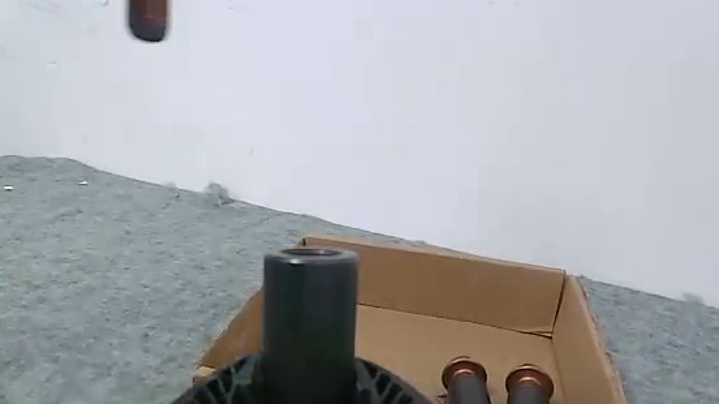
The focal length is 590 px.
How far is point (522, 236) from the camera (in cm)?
46.0
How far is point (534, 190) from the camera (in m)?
0.444
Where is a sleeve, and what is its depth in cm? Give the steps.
Pixel: (310, 342)
Edges: (263, 344), (355, 345)
Span in the image = √((355 − 263)² + (345 − 344)²) = 92 px
True span ≈ 1.8 cm
Distance = focal length × true span / span in the image = 590 × 1.8 / 92 = 11.5 cm
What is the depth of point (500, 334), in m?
0.345
